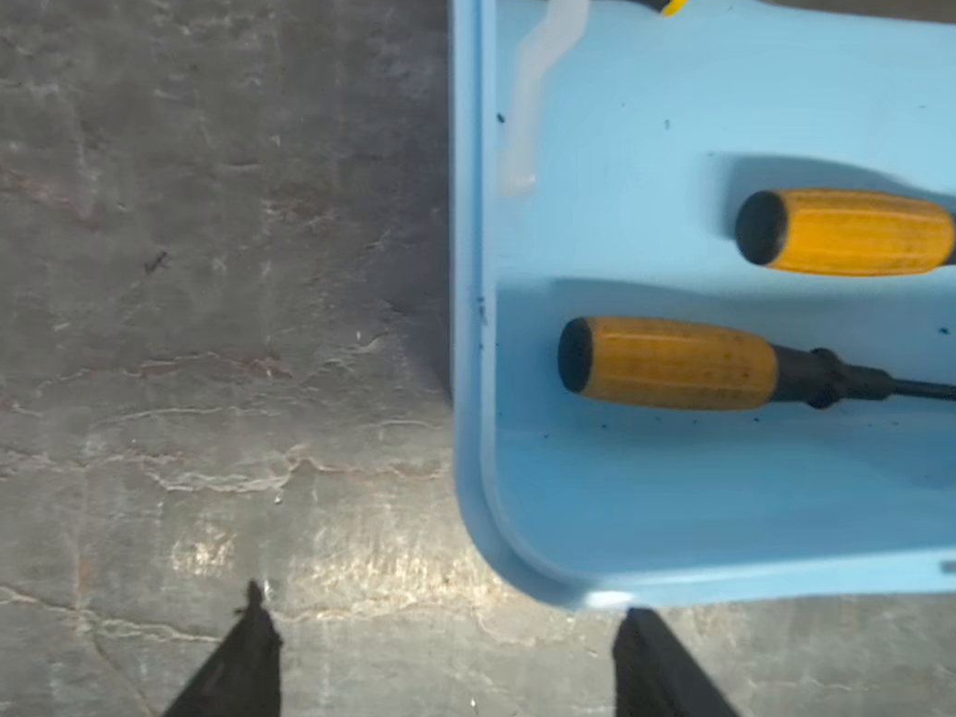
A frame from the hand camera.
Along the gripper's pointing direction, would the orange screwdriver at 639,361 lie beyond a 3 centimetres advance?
Yes.
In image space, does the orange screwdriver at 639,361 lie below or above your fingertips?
Above.
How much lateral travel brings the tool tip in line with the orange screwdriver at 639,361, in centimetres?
Right 5.4 centimetres.
